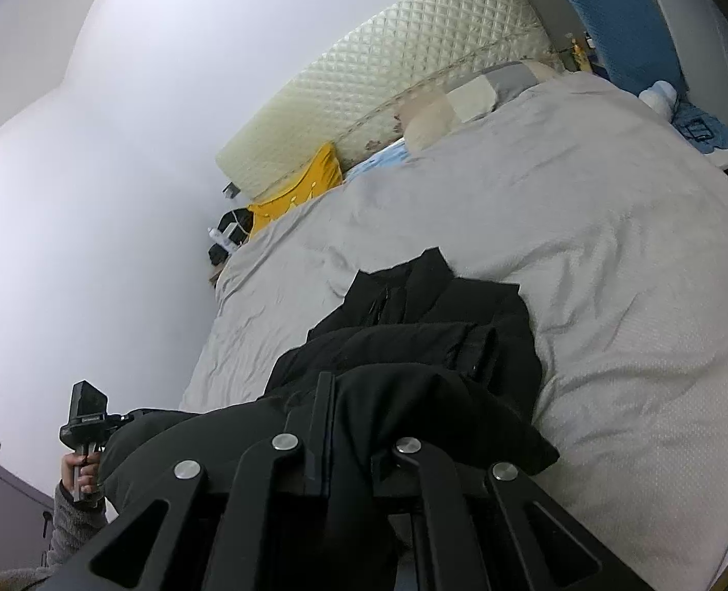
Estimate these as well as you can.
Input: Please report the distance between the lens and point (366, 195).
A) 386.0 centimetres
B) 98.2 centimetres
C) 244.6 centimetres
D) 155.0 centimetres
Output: B
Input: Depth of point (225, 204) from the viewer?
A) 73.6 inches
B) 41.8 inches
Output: A
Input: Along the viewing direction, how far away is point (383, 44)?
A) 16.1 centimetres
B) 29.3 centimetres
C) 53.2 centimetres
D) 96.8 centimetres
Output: D
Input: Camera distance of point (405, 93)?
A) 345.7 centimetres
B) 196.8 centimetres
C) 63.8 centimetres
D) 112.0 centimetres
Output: D
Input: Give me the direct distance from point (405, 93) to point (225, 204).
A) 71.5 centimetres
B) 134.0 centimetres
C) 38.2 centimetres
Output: B
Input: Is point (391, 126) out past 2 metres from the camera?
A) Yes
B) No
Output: B
